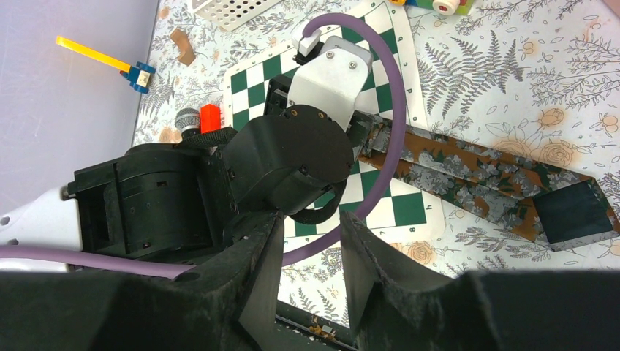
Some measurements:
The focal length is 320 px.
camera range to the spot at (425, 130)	15 inches
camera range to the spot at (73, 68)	27 inches
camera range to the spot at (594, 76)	12 inches
